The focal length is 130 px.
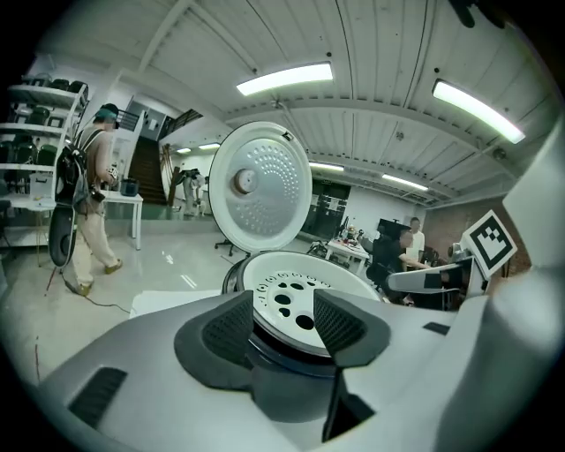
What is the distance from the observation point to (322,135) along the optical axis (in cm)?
262.5

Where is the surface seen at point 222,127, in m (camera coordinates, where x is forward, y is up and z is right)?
(2.704, 2.430, -1.526)

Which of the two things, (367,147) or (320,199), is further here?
(320,199)

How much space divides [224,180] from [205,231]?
3329 millimetres

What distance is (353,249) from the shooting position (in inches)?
75.60

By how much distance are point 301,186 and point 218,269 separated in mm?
1902

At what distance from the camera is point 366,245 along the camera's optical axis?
3981 mm

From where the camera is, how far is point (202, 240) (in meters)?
2.489

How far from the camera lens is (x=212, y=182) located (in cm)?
17.2

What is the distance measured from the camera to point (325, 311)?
0.078 metres

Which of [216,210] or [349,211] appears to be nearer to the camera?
[216,210]

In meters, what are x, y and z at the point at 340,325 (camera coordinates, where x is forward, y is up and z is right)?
(0.064, -0.058, 0.033)

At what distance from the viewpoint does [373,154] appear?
2588mm

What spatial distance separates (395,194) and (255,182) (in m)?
4.985

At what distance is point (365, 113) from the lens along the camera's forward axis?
1396 mm

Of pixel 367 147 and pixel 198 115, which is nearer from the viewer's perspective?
pixel 367 147

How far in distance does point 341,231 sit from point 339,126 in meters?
2.050
